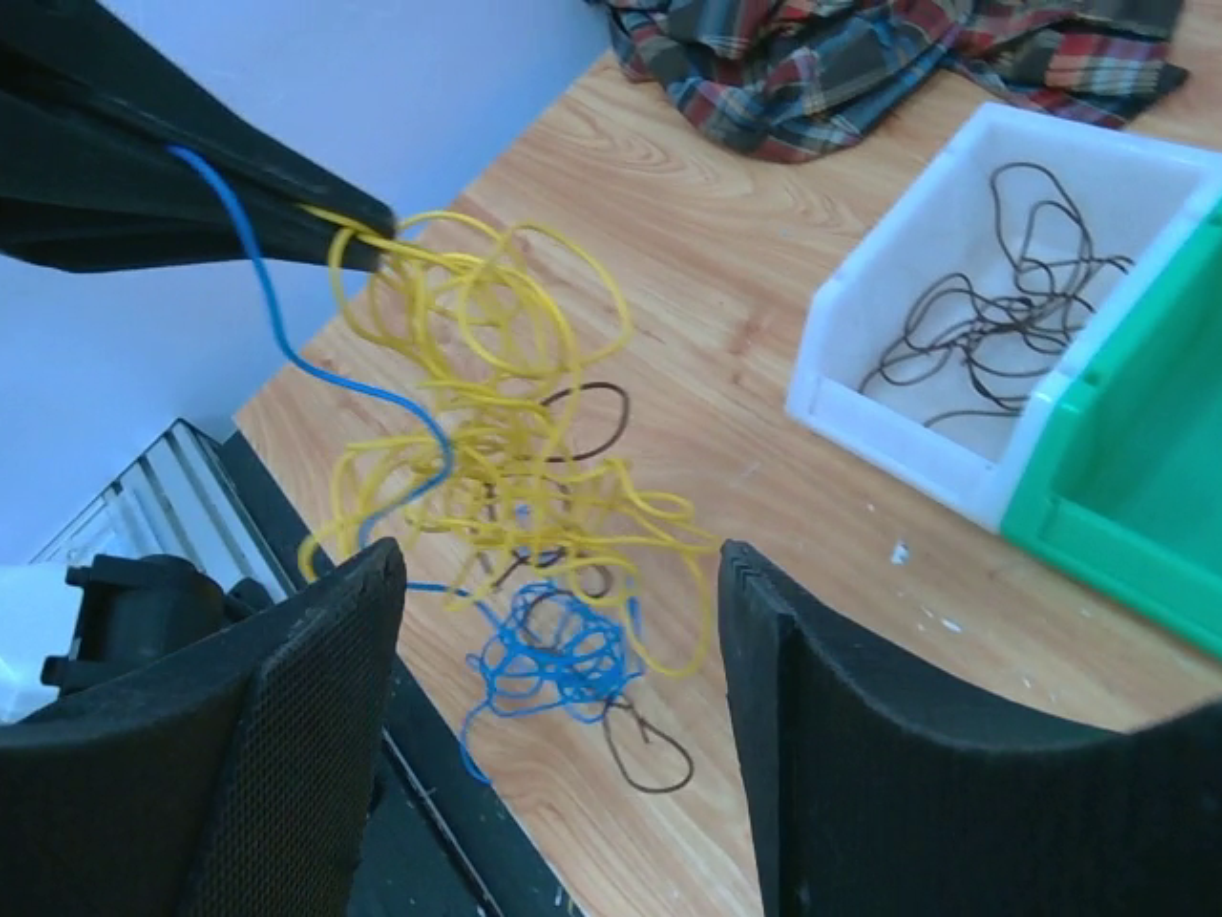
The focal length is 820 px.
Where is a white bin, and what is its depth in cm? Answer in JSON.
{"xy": [1146, 186], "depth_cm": 36.8}
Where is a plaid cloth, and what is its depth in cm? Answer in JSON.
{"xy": [785, 75], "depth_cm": 55.1}
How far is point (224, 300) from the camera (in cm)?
67.0
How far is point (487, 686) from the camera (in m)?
0.45
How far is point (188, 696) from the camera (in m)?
0.08
